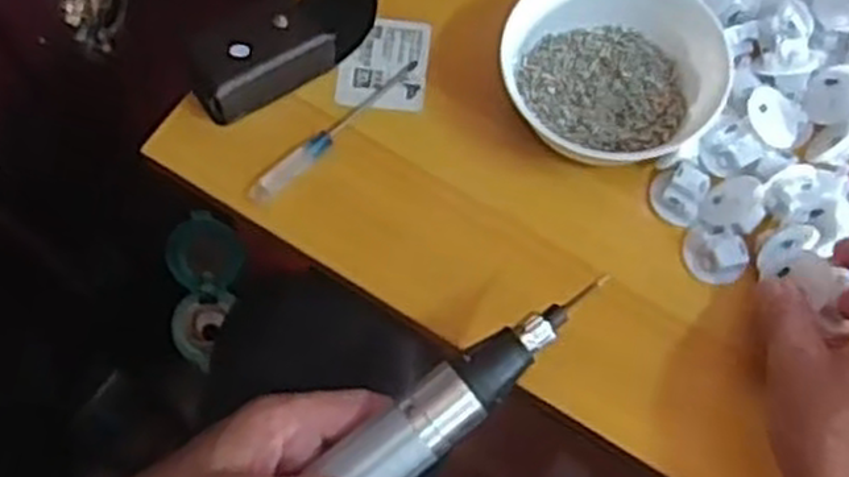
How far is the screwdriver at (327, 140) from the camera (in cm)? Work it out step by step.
Opposite edges: (251, 197), (408, 71)
Actual size parallel to the image plane ≈ 11.1 cm
Size in the image = sqrt((408 - 251)^2 + (197 - 71)^2) = 201 px
Focal length ≈ 1010 px
Distance from the camera = focal length * actual size / size in the image = 1010 * 11.1 / 201 = 55.8 cm
